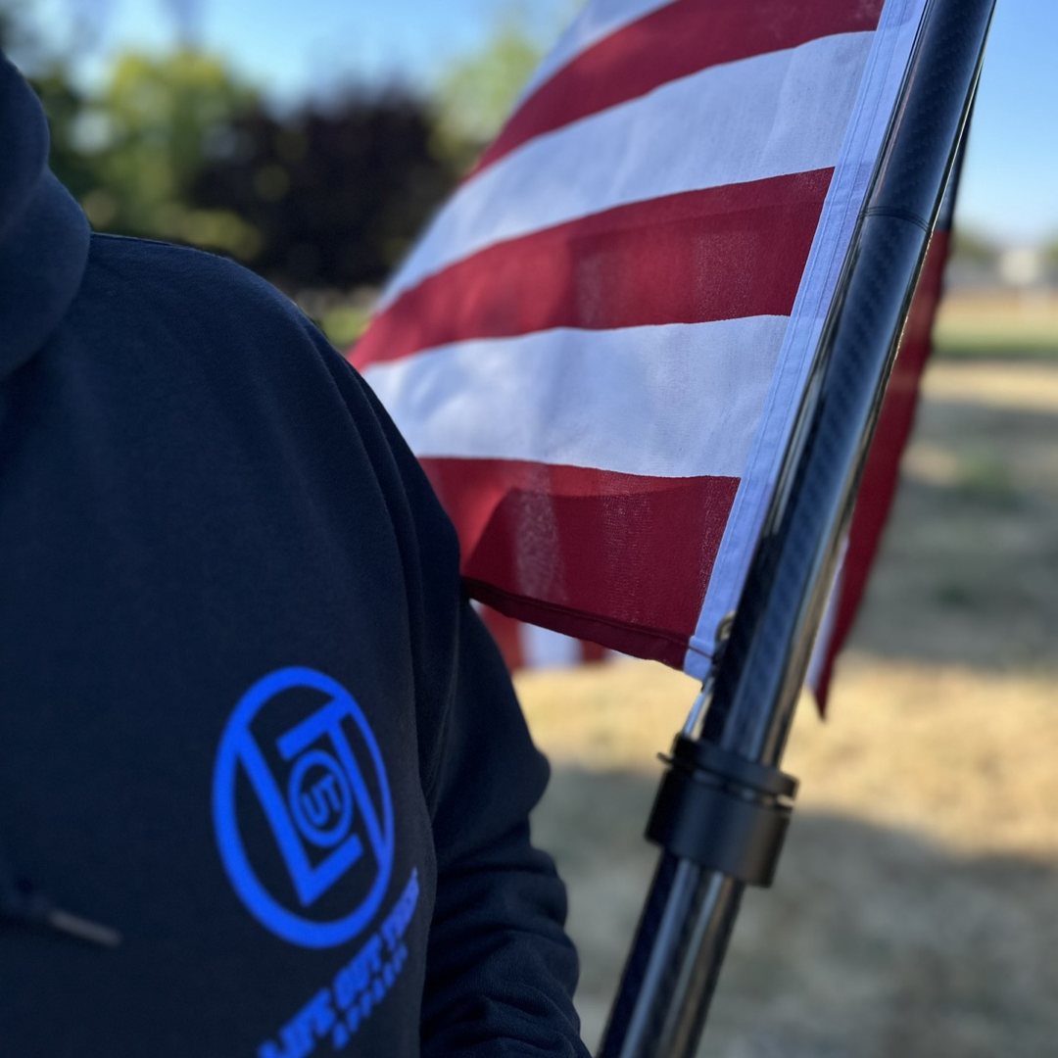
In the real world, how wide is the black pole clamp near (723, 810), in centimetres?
about 5.2 centimetres
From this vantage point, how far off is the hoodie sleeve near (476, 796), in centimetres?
about 76.4 centimetres
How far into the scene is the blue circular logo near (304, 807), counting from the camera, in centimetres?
about 62.0 centimetres
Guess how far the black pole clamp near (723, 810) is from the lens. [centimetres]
about 61.5 centimetres
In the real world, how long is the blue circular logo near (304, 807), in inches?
about 3.8 inches
